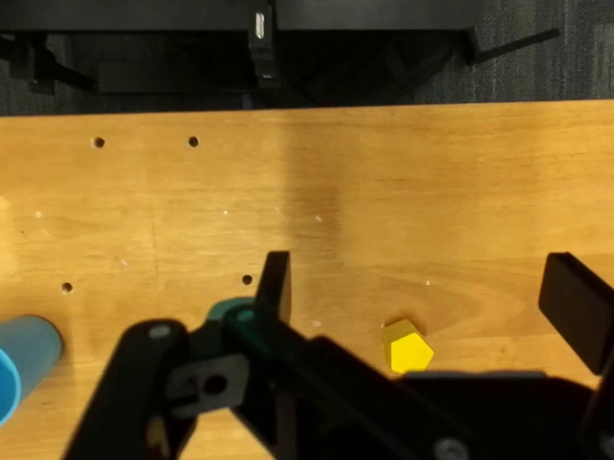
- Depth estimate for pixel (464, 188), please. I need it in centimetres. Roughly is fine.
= 42
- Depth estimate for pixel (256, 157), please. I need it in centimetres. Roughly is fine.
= 42
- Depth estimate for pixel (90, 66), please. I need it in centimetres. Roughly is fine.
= 111
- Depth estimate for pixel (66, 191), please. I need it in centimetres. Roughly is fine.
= 43
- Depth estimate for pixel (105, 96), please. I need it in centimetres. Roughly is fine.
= 114
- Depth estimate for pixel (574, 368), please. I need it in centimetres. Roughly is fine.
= 44
